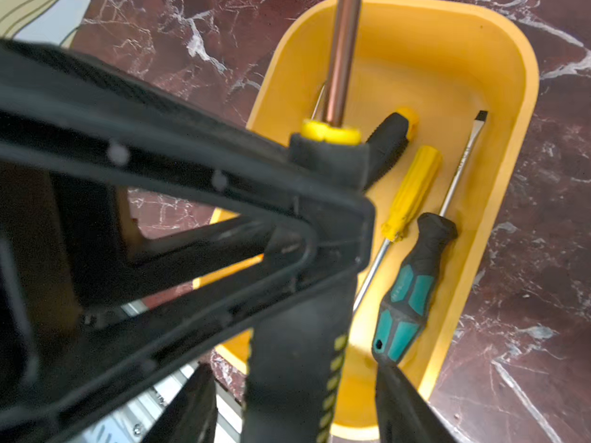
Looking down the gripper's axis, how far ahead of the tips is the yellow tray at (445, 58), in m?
0.181 metres

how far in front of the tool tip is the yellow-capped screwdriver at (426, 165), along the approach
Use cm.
14.9 centimetres

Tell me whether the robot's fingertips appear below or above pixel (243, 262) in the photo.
below

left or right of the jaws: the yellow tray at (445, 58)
right

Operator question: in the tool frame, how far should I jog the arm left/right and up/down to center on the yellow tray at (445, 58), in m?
right: 0.105 metres, then up: 0.070 metres

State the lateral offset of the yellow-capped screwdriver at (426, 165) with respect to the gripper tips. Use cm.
right: 9.1 centimetres

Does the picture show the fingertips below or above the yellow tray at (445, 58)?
below

